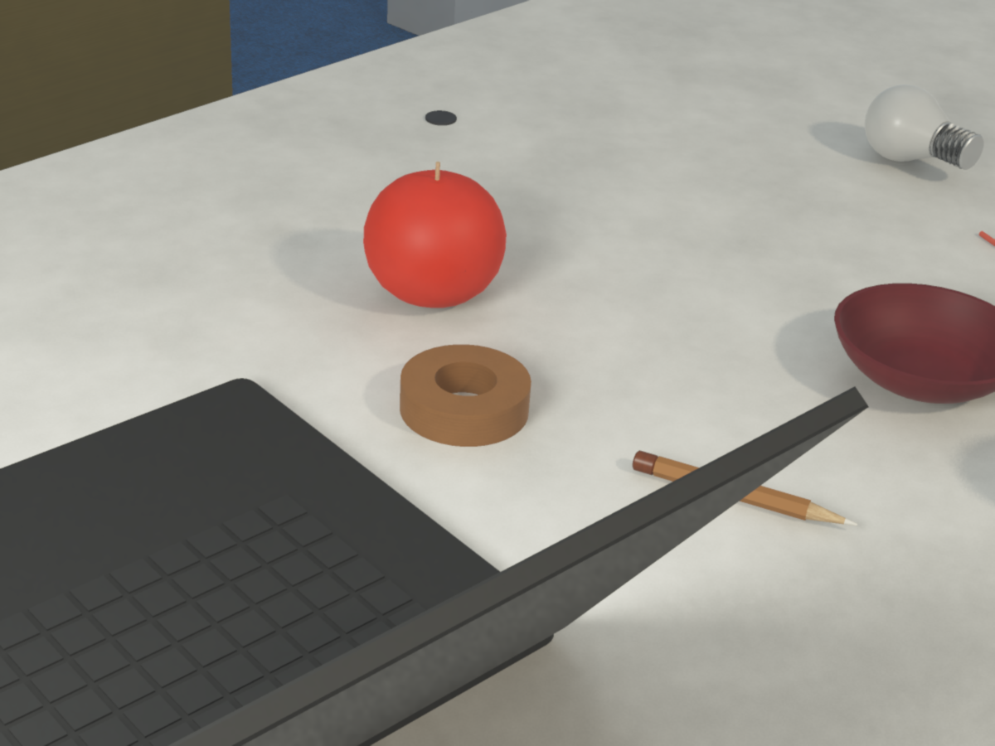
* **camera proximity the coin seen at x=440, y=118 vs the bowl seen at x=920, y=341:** bowl
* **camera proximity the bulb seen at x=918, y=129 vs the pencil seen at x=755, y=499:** pencil
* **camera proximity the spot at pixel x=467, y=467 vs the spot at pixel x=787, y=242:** spot at pixel x=467, y=467
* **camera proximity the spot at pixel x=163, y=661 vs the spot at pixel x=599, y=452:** spot at pixel x=163, y=661
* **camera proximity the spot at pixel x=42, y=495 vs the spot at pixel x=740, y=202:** spot at pixel x=42, y=495
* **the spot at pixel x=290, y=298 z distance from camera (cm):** 91.9
